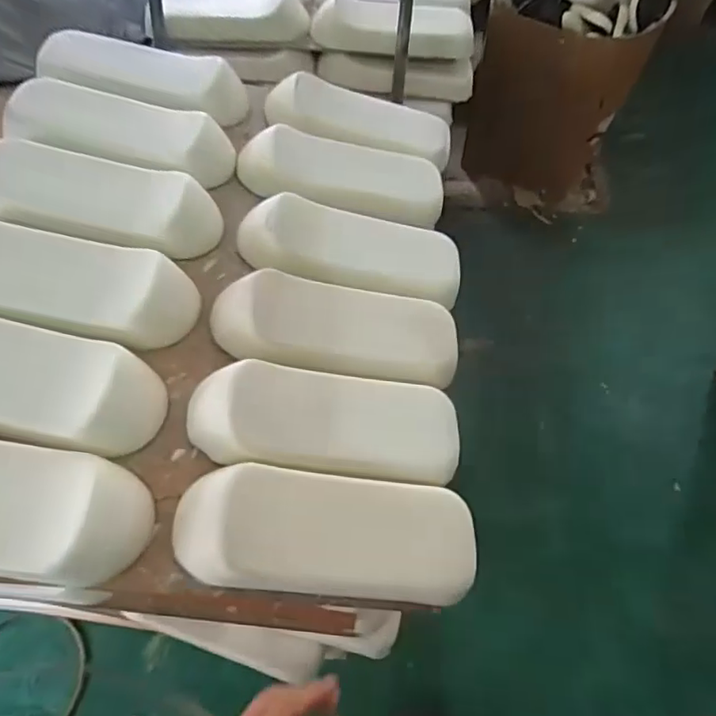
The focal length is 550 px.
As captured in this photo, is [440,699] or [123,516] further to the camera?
[440,699]

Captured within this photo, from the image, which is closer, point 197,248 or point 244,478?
point 244,478

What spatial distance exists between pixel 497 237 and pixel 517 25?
69.7 cm

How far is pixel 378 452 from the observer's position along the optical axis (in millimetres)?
896

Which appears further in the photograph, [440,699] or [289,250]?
[440,699]

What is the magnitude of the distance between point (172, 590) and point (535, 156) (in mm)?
1938

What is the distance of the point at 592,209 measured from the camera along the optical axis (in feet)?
7.117

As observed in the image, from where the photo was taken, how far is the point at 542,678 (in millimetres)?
1242

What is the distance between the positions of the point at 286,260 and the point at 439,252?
281 millimetres

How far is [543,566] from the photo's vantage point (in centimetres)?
135.5

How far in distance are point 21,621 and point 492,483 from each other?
1.206 meters

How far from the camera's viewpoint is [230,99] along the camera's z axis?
3.935 feet

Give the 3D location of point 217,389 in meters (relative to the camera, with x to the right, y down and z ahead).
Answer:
(-0.208, 0.046, 0.820)

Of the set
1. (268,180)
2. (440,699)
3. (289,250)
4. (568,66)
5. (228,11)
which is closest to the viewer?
(289,250)

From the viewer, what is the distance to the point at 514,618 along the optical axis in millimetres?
1316

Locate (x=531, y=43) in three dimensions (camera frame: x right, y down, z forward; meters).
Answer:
(0.572, -1.039, 1.835)

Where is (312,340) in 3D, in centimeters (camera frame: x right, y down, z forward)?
(-7.7, -2.9, 94.4)

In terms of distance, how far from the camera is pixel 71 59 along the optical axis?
1220 mm

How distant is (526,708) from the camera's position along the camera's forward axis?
4.010 ft

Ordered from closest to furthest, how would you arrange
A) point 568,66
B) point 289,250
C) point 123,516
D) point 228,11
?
point 123,516 → point 289,250 → point 228,11 → point 568,66

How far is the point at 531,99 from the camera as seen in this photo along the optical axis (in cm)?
195.5

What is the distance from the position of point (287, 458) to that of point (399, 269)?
39.9 cm

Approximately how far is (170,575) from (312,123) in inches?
38.78
